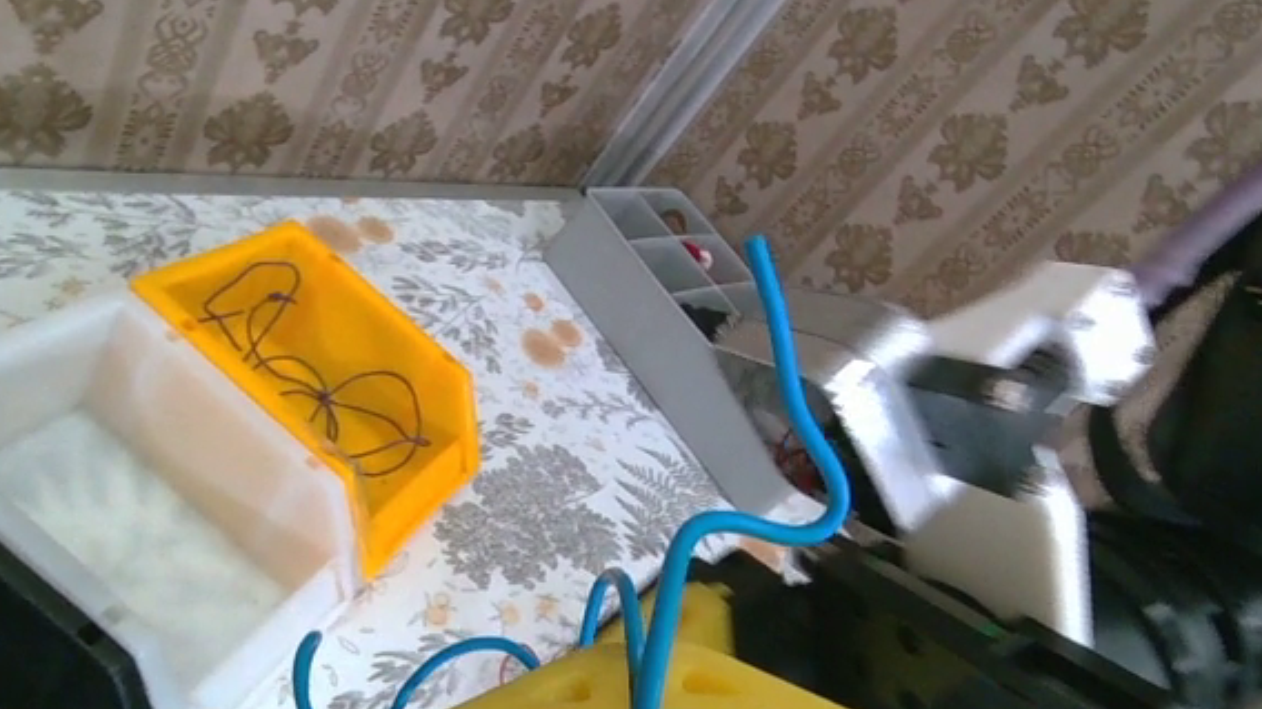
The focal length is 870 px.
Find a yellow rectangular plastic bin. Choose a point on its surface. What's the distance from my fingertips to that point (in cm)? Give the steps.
Where the fingertips would meet: at (635, 687), depth ≈ 9.4 cm
Yellow rectangular plastic bin: at (327, 356), depth ≈ 52.7 cm
Ahead = object depth - fingertip depth = 52.7 - 9.4 = 43.3 cm
Right of the fingertips ≈ -17.9 cm
Down from the fingertips ≈ -4.3 cm
Straight-line distance = √(ahead² + right² + down²) = √(43.3² + (-17.9)² + (-4.3)²) = 47.1 cm
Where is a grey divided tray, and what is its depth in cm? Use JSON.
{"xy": [618, 256], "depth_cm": 73.1}
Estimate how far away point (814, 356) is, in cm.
15.4
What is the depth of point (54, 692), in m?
0.315
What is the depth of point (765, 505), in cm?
69.5
